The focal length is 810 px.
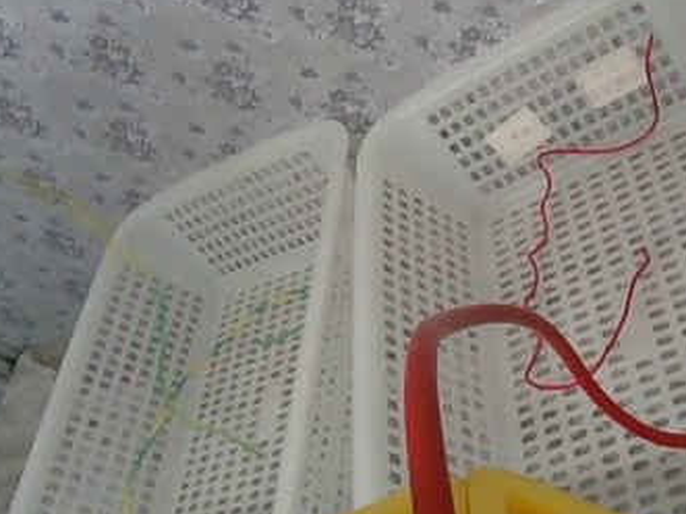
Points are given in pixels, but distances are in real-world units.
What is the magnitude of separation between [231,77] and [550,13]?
0.778ft

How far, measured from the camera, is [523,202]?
576mm

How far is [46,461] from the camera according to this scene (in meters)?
0.625

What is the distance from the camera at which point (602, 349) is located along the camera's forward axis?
18.67 inches

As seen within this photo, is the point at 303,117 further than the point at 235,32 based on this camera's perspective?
Yes

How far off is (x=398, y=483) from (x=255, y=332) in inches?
11.50

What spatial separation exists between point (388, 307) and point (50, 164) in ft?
1.211

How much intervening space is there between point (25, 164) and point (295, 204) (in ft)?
0.771

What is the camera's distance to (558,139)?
0.552 m

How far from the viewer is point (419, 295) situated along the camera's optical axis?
51.6 centimetres

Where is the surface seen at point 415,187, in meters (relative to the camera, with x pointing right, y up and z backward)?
(0.051, 0.049, -0.565)

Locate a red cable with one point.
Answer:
(533, 260)

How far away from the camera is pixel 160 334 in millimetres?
721

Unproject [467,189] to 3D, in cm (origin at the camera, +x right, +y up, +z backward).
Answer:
(9.2, 5.0, -59.2)

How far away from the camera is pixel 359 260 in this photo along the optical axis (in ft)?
1.647

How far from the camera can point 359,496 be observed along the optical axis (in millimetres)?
412

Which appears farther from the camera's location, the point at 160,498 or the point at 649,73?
the point at 160,498

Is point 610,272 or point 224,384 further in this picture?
point 224,384
